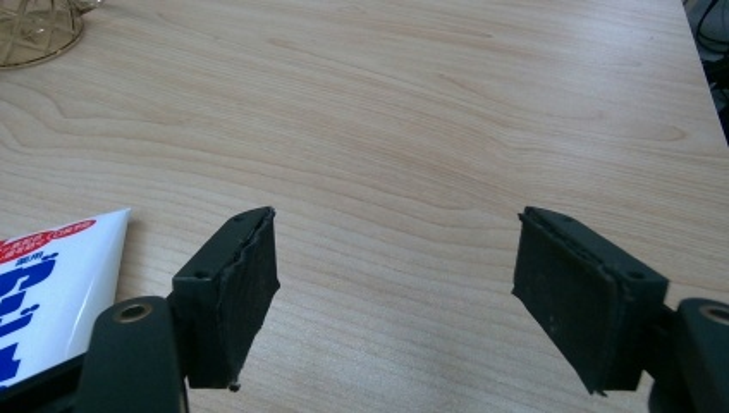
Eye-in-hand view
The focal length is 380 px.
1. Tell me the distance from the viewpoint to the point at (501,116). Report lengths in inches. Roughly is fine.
about 8 inches
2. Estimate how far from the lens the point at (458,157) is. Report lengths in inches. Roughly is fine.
about 8 inches
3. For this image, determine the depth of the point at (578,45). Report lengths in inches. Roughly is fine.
about 10 inches
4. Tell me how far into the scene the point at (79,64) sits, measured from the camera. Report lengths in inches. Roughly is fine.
about 9 inches
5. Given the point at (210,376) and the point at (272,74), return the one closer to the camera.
the point at (210,376)
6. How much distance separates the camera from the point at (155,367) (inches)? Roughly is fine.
about 2 inches
